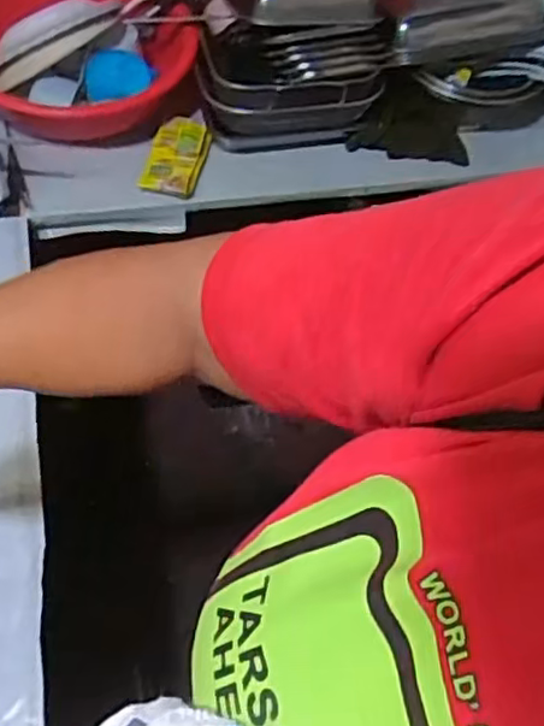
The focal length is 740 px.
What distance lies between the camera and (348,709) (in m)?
0.24

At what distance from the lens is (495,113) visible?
3.826ft

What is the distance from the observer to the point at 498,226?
252 mm

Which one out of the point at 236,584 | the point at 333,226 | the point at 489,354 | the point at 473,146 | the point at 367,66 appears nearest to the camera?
the point at 489,354

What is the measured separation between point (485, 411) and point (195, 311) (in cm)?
20.4

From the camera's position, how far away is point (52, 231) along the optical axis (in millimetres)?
1032

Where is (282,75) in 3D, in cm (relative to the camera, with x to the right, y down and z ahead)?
(1.4, -38.9, 99.1)

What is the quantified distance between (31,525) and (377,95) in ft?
2.47

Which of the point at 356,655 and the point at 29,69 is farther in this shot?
the point at 29,69

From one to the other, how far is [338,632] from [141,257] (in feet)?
0.79

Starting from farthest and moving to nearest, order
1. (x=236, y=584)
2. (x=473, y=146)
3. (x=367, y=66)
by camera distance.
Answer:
1. (x=473, y=146)
2. (x=367, y=66)
3. (x=236, y=584)

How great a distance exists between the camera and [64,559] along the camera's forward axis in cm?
67.3

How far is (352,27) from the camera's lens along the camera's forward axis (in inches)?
40.59

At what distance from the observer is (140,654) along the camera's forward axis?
2.261 feet

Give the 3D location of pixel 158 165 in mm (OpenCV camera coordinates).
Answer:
(-163, -282, 1050)

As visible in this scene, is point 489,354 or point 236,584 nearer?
point 489,354

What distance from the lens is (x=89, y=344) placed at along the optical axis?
0.41 meters

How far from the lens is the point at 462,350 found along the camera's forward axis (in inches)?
9.59

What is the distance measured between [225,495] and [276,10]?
674 millimetres

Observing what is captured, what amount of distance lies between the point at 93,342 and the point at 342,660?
236mm

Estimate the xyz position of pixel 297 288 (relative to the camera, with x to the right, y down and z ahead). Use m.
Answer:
(0.012, -0.033, 0.329)

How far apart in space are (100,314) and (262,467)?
1.019 ft

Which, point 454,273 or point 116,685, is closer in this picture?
point 454,273
